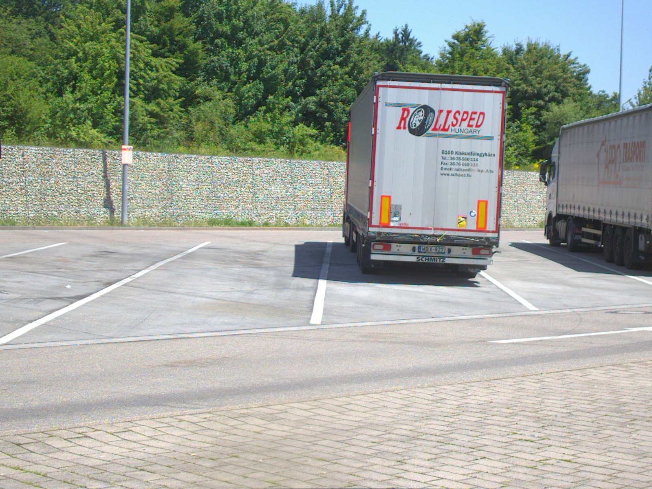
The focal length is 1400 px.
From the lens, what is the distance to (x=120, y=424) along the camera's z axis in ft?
28.6

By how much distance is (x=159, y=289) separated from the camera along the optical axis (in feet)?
76.4

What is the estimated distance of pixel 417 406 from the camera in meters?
9.94

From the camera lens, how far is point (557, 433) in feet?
29.3

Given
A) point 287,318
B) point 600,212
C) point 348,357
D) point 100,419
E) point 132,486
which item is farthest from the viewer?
point 600,212

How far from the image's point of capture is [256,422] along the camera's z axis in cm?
890

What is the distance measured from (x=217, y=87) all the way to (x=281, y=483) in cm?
4924

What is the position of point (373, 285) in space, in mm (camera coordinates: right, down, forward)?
(887, 748, 26009)

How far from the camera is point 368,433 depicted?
8.73m

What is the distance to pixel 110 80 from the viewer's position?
5099 cm

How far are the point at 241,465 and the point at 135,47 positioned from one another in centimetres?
4670

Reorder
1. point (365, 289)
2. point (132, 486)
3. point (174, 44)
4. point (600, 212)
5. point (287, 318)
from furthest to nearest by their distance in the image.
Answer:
point (174, 44) > point (600, 212) > point (365, 289) > point (287, 318) > point (132, 486)

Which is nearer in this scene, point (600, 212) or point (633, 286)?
point (633, 286)

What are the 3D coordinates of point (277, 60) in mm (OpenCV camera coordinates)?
(-1988, -7526, 57666)

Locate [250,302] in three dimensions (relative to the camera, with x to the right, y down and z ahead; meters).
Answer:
(-1.18, 0.89, 21.76)

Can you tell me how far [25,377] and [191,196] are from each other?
38.4m

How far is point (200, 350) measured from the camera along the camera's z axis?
1523 cm

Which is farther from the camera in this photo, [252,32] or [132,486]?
[252,32]

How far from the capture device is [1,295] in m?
21.2

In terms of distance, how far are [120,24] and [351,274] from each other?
2673cm

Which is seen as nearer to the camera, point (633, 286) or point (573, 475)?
point (573, 475)

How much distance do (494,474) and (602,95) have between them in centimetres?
6776

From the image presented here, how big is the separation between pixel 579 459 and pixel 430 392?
2.41 meters
